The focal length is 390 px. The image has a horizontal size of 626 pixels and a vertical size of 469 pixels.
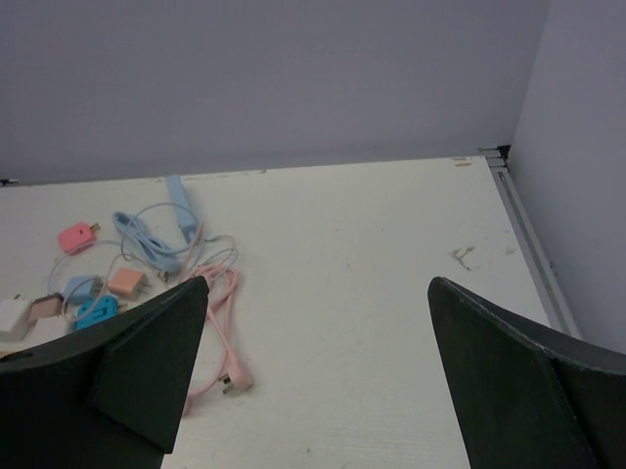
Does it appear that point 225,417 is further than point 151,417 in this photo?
Yes

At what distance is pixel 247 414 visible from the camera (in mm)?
465

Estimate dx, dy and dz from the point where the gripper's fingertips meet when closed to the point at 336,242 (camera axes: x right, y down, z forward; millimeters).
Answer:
(28, -14, 492)

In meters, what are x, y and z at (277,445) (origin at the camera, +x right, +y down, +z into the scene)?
(-0.050, 0.235, 0.438)

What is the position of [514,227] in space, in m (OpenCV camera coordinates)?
(0.322, -0.022, 0.634)

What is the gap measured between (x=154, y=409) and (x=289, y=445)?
383 millimetres

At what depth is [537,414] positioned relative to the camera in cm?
7.5

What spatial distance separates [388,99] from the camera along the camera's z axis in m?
0.72

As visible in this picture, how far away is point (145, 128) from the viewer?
2.611ft

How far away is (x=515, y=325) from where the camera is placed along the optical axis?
9.4cm

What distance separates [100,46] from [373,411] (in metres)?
0.75

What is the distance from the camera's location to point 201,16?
2.078ft

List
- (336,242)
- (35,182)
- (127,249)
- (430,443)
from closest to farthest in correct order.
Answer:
(430,443), (336,242), (127,249), (35,182)

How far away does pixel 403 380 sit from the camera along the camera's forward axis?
1.544ft

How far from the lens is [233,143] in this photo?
2.656ft

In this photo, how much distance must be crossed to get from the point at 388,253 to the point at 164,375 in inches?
20.64

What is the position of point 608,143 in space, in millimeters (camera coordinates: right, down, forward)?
(354, -120, 467)

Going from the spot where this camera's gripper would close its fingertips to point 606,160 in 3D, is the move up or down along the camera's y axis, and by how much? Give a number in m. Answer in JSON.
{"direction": "up", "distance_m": 0.117}

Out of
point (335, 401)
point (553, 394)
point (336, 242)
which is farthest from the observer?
point (336, 242)

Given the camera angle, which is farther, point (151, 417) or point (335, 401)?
point (335, 401)

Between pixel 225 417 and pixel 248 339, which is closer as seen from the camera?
pixel 225 417

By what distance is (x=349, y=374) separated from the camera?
0.48 m

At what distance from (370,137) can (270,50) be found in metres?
0.25

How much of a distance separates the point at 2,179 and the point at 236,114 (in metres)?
0.64

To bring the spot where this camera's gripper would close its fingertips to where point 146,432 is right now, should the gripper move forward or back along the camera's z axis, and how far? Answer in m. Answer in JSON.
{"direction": "back", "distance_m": 0.051}

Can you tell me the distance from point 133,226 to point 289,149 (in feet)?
1.12

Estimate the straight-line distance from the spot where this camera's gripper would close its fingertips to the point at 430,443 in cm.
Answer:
36.1
